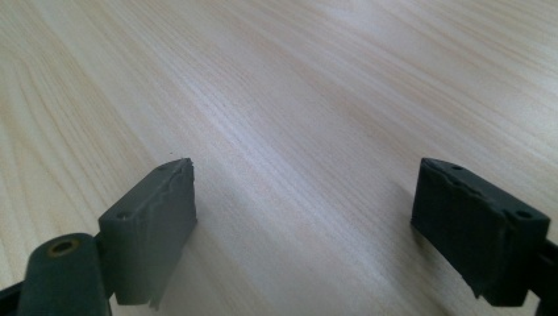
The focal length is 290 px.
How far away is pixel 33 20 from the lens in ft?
0.517

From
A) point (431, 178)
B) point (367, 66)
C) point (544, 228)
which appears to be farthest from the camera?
point (367, 66)

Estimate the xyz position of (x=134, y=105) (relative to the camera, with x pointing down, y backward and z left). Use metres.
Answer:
(-0.023, -0.129, 0.065)

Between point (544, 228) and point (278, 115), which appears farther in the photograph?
point (278, 115)

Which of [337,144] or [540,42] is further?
[540,42]

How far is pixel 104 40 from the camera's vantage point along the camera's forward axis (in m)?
0.150

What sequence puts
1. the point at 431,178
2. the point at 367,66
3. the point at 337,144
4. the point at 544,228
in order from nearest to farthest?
the point at 544,228 < the point at 431,178 < the point at 337,144 < the point at 367,66

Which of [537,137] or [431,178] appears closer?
[431,178]

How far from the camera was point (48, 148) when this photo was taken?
0.119 m

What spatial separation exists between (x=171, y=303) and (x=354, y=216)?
2.69 inches

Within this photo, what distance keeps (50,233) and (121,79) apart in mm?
74

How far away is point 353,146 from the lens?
0.388ft

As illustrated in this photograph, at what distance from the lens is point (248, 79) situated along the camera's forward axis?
5.35 inches

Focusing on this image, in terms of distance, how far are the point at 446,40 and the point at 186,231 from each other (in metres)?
0.155

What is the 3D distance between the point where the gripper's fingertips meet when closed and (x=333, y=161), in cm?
1.5

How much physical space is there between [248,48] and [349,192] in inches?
3.53

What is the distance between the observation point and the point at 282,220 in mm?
104

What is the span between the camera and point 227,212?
0.347 feet

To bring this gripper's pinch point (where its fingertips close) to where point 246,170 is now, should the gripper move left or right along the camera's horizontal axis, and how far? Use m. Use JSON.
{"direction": "left", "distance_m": 0.021}

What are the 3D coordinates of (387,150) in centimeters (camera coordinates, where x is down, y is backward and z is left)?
(-0.3, -11.7, -4.5)

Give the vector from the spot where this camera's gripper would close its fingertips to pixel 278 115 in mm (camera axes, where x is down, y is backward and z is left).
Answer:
(-25, -14, 9)

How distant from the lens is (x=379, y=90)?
132 millimetres

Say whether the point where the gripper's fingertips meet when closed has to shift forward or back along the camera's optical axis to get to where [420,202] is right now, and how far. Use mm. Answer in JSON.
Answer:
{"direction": "back", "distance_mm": 27}

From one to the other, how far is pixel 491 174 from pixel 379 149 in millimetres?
44

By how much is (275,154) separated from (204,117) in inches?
1.43

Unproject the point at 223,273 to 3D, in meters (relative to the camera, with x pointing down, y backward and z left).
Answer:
(0.039, -0.096, 0.019)

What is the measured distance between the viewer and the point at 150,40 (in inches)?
5.88
